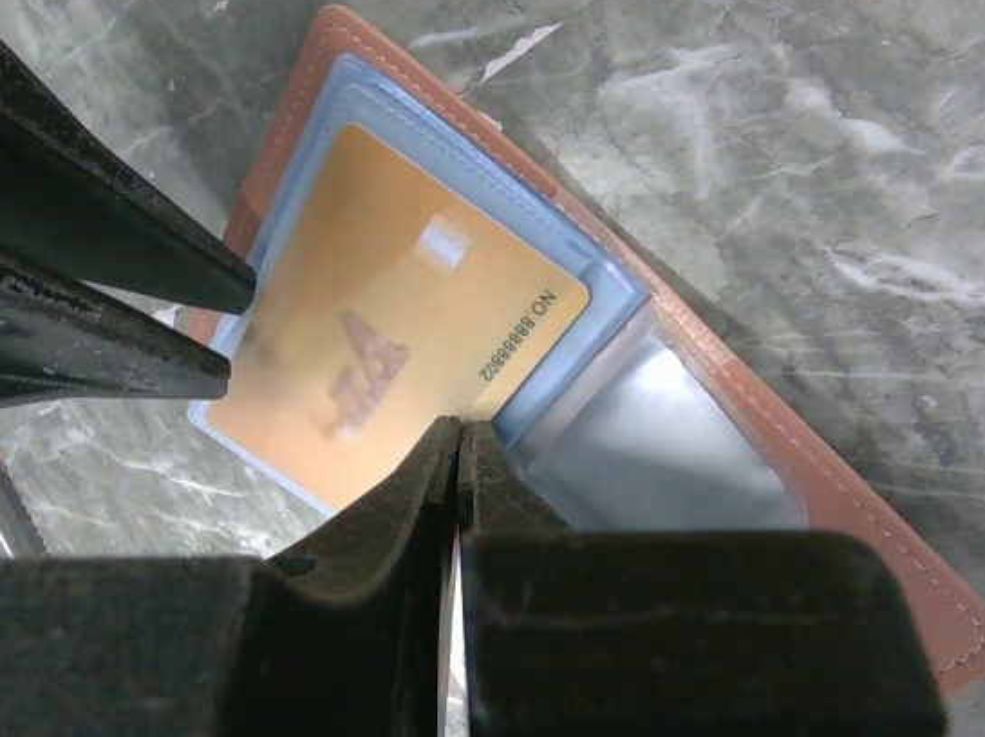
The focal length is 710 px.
Measured from the camera, the orange-gold card is 140 millimeters away.
The card holder at (969, 647) lies at a distance from the orange-gold card at (407, 313) of about 114 millimeters.
The depth of the card holder at (969, 647) is 117 millimeters.
